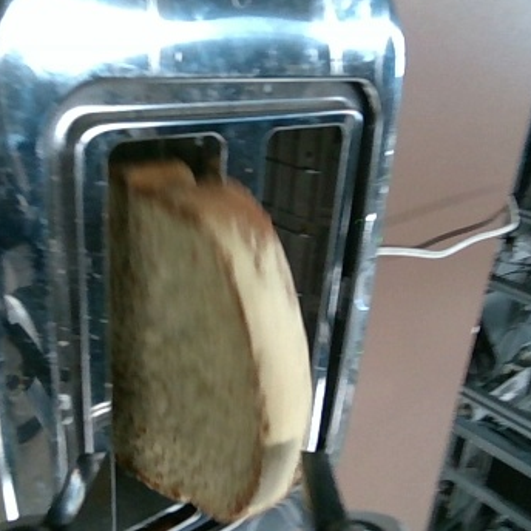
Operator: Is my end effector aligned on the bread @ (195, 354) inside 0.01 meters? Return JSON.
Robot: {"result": false}
